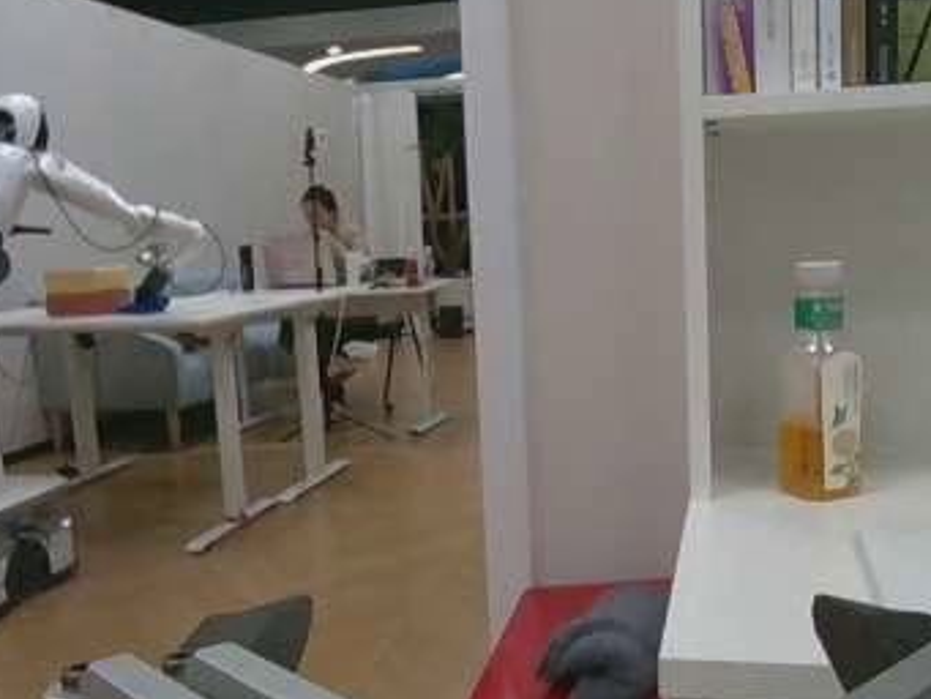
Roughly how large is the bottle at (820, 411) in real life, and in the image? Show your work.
Actual size ≈ 19.9 cm
Endpoints: (820, 263), (820, 498)
Apparent size = 498 - 263 = 235 px
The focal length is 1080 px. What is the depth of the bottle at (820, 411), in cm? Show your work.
Distance from the camera = focal length · actual size / apparent size = 1080 · 19.9 / 235 = 91.5 cm
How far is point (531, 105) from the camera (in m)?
1.163
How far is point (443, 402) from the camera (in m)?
5.773
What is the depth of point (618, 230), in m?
1.162
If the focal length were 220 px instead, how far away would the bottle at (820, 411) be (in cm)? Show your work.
Distance from the camera = focal length · actual size / apparent size = 220 · 19.9 / 235 = 18.6 cm
